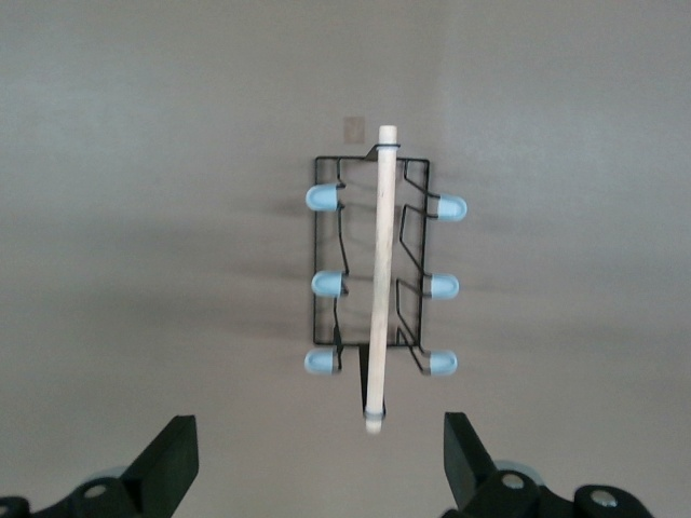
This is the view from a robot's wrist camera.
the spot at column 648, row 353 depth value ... 52.5 centimetres.
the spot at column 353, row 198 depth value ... 48.8 centimetres.
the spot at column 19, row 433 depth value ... 53.8 centimetres.
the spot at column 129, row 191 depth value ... 48.5 centimetres.
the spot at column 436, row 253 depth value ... 50.1 centimetres.
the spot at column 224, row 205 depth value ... 48.9 centimetres.
